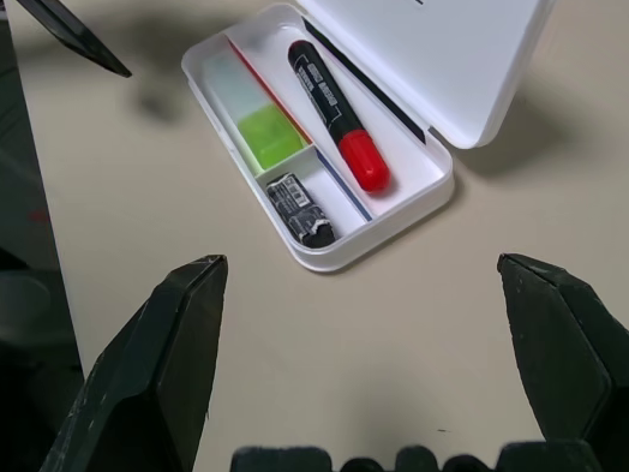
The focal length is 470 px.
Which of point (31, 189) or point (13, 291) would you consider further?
point (31, 189)

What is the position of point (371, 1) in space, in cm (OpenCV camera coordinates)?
(3.1, -12.7, 25.7)

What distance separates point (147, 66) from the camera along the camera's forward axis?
0.342 metres

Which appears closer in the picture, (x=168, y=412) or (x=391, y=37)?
(x=168, y=412)

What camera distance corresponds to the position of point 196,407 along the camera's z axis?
95 millimetres

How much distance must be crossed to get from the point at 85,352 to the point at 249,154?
13.0 cm

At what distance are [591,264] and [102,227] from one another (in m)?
0.244

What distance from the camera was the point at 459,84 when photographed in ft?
0.691

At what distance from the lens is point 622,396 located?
73mm

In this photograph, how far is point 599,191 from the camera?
0.671 ft

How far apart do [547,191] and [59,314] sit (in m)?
0.412

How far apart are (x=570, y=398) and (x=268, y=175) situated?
18.4 centimetres

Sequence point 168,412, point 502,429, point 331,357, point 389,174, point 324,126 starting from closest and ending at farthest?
point 168,412
point 502,429
point 331,357
point 389,174
point 324,126

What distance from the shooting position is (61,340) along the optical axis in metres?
0.436

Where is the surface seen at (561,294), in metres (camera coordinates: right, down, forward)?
(0.049, 0.012, 0.092)

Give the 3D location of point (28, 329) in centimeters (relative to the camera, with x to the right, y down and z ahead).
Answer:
(-24.7, 8.1, 40.9)

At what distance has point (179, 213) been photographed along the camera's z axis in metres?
0.257

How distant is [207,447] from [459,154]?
0.177m

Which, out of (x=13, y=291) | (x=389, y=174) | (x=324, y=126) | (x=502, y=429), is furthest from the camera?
(x=13, y=291)

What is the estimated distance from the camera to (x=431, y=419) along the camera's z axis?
171mm

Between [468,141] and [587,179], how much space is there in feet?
0.187

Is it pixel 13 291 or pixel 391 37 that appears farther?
pixel 13 291

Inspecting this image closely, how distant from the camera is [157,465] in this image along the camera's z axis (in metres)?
0.084
